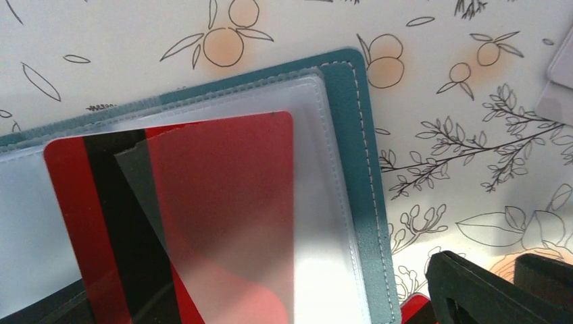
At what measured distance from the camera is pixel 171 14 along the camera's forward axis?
3.15 inches

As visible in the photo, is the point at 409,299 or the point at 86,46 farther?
the point at 409,299

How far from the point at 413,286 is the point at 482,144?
59mm

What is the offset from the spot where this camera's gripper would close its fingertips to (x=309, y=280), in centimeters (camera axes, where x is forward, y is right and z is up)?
(1.5, 0.6, -1.1)

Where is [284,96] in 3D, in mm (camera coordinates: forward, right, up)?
(88, -1, 19)

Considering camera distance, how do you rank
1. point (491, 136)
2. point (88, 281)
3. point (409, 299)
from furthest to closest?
point (409, 299), point (491, 136), point (88, 281)

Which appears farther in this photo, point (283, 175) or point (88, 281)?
point (283, 175)

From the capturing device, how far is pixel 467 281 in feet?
0.240

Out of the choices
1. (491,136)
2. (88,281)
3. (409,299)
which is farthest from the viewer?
(409,299)

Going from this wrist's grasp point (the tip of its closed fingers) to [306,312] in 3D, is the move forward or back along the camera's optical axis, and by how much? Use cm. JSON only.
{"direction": "forward", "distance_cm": 2.0}

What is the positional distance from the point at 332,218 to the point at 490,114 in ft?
0.197

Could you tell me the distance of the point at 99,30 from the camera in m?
0.081

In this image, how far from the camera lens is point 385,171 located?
9.6 cm

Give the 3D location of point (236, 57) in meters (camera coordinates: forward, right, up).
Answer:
(0.084, -0.015, 0.030)

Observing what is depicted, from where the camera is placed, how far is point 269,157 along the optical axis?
92mm

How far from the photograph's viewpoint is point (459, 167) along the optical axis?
0.096 meters

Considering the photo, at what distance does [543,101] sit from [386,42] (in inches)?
2.09

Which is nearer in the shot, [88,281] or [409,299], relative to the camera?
[88,281]

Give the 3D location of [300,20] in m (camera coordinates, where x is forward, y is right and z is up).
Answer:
(0.081, 0.003, 0.039)

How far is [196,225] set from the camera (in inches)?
3.53

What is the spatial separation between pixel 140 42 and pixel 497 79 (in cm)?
10.5

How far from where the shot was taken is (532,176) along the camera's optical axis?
0.321 ft

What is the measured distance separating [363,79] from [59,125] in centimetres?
9.4

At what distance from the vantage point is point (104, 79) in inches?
3.37

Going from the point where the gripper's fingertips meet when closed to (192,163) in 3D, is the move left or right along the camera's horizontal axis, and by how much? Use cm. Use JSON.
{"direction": "left", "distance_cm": 3.0}

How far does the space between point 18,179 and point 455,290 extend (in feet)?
0.451

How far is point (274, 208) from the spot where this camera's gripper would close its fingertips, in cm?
2.0
